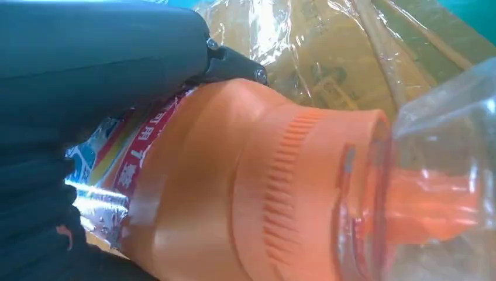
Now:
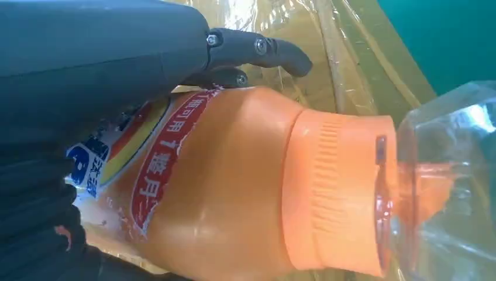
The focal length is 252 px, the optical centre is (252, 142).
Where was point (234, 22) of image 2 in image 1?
[264, 43]
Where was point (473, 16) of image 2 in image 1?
out of view
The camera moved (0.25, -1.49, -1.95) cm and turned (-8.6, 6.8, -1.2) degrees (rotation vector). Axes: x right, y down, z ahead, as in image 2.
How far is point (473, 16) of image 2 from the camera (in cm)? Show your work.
In image 1: out of view, so can't triangulate
Estimated depth ≈ 13.5 cm
